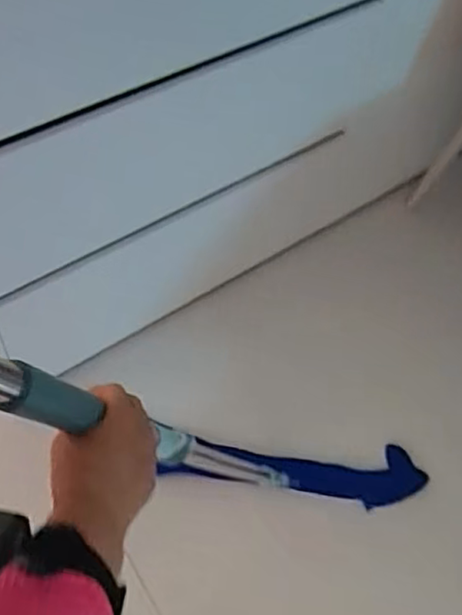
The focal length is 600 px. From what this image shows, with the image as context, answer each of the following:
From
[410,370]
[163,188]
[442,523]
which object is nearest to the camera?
[163,188]

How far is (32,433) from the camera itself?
1134 mm

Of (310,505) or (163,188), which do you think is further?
(310,505)

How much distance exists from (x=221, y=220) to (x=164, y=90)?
370 mm

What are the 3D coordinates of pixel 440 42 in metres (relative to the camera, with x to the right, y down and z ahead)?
(0.496, -0.636, 1.432)

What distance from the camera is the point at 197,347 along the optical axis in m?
1.245

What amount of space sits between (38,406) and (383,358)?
3.589 ft

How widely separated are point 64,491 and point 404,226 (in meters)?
1.211

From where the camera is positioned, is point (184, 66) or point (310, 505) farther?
point (310, 505)

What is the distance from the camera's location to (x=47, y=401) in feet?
1.299

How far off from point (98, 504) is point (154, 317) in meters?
0.813

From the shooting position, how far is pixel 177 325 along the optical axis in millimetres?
1240

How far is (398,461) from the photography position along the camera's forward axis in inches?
46.06

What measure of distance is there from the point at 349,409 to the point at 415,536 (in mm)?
237

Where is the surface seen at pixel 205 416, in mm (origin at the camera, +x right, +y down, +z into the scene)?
(-55, 195, 1198)

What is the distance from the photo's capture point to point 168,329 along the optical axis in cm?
122.6

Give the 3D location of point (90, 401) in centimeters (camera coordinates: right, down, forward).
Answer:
(-10.4, 6.6, 44.8)

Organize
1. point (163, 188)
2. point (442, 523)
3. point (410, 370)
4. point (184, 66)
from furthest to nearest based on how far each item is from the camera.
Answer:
point (410, 370)
point (442, 523)
point (163, 188)
point (184, 66)

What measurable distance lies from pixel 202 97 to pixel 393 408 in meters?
0.771

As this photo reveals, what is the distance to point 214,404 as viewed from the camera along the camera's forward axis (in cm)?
121.9

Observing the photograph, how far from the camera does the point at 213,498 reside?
1.285 meters

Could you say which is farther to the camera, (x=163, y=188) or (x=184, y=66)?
(x=163, y=188)

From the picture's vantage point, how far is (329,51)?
98.3cm
